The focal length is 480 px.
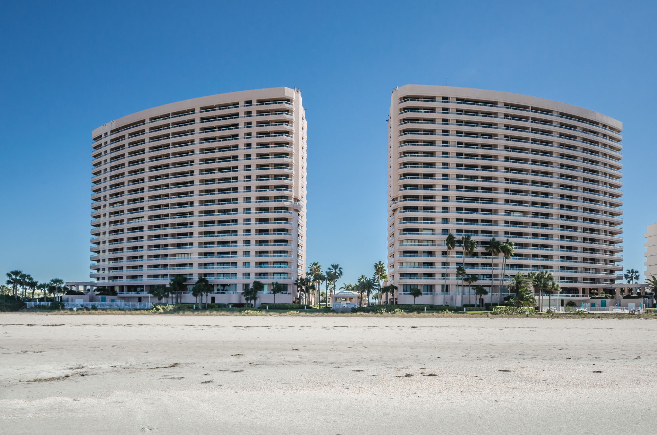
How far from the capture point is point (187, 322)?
41969 millimetres

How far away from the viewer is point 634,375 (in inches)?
649

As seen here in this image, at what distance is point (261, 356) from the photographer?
21469 mm

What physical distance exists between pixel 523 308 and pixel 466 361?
4759 cm

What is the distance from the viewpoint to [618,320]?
4750 cm

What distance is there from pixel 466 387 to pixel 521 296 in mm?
70111

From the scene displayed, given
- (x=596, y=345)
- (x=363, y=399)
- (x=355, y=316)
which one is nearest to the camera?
(x=363, y=399)

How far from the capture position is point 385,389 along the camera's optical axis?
46.2 ft

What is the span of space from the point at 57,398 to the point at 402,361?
41.0 ft

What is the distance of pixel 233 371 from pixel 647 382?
45.5ft

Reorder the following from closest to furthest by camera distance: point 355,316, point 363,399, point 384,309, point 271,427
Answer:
point 271,427 < point 363,399 < point 355,316 < point 384,309

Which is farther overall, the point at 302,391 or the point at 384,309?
the point at 384,309

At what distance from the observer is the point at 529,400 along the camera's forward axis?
12.6m

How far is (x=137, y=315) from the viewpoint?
181 feet

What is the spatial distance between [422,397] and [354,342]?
13.6 m

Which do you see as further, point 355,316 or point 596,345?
point 355,316

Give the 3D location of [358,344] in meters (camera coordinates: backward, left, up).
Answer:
(-25.47, -1.61, -6.76)

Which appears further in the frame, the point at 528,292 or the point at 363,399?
the point at 528,292

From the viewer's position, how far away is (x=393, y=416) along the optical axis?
36.7 feet

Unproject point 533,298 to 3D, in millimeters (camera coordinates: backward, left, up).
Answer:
(-78500, -33623, -13328)

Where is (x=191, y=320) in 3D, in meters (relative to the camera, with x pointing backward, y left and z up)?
(-44.97, 12.91, -9.68)

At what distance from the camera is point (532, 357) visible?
20969 mm

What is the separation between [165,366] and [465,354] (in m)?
13.0
